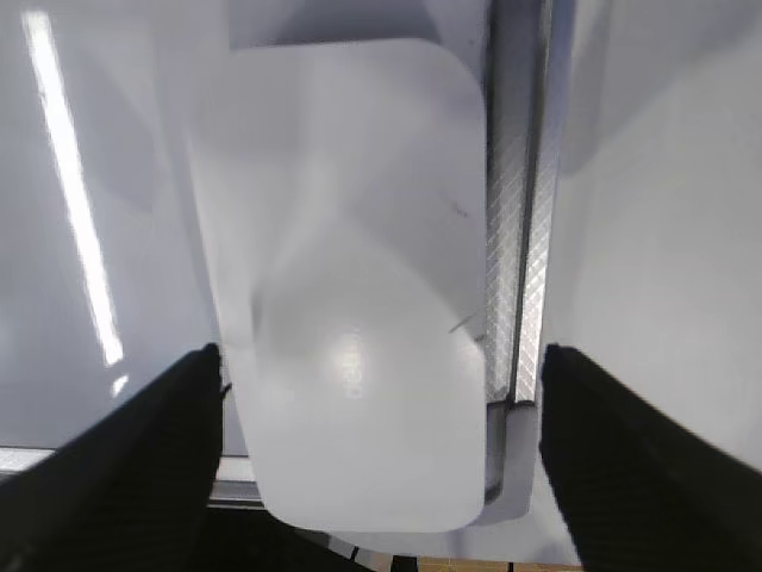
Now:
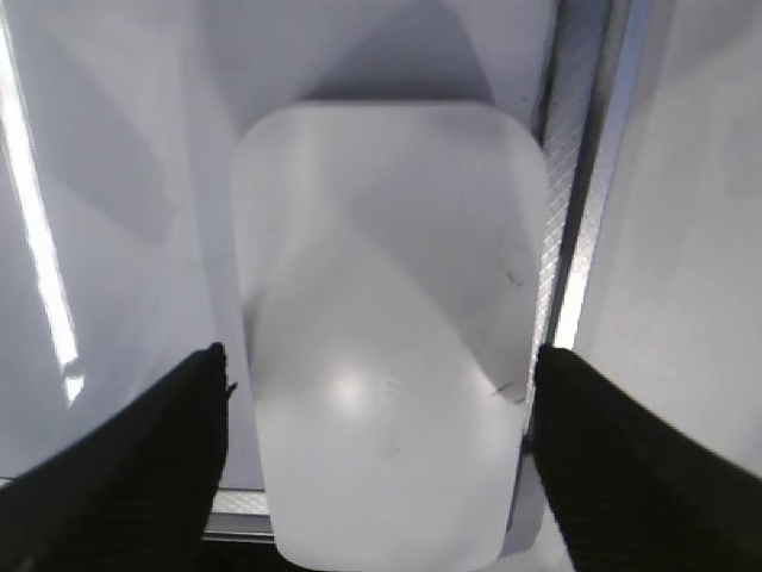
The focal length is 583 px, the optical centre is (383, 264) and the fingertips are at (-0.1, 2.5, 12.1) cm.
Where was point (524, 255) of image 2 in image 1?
[469, 189]
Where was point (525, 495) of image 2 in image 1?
[515, 458]
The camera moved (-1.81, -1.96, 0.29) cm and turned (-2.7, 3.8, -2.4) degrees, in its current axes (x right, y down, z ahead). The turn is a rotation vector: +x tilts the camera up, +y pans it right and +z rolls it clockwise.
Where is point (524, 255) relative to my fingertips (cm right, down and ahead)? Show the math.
In image 1: (469, 189)
Lens distortion: small
Corrected for the turn = (469, 189) rotated by (2.7, -3.8, 2.4) degrees = (434, 164)
Parallax in y = 164 - 255 = -91 px
Pixels from centre = 164 - 264 = -100 px
Depth = (focal length · move down - pixels from centre · move ahead) / parallax = (583 · (-1.96) - (-100) · 0.29) / (-91) = (-1142.68 - (-29)) / (-91) = -1113.68 / (-91) = 12.2 cm
Right of the camera = (x - centre x) · depth / focal length = (524 - 383) · 12.2 / 583 = 3.0 cm
Down from the camera = (y - centre y) · depth / focal length = (255 - 264) · 12.2 / 583 = -0.2 cm
From the fingertips = (right, down, depth) - fingertips = (3.0, -0.2, 12.2) - (-0.1, 2.5, 12.1) = (3.1, -2.7, 0.1) cm
Would closing now pinch that exact spot? no
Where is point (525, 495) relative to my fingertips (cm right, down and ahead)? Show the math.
In image 1: (515, 458)
Lens distortion: small
Corrected for the turn = (515, 458) rotated by (2.7, -3.8, 2.4) degrees = (466, 430)
Parallax in y = 430 - 495 = -65 px
Pixels from centre = 430 - 264 = 166 px
Depth = (focal length · move down - pixels from centre · move ahead) / parallax = (583 · (-1.96) - 166 · 0.29) / (-65) = (-1142.68 - 48.14) / (-65) = -1190.82 / (-65) = 18.3 cm
Right of the camera = (x - centre x) · depth / focal length = (525 - 383) · 18.3 / 583 = 4.5 cm
Down from the camera = (y - centre y) · depth / focal length = (495 - 264) · 18.3 / 583 = 7.3 cm
From the fingertips = (right, down, depth) - fingertips = (4.5, 7.3, 18.3) - (-0.1, 2.5, 12.1) = (4.6, 4.8, 6.2) cm
Would closing now pinch that exact spot? no
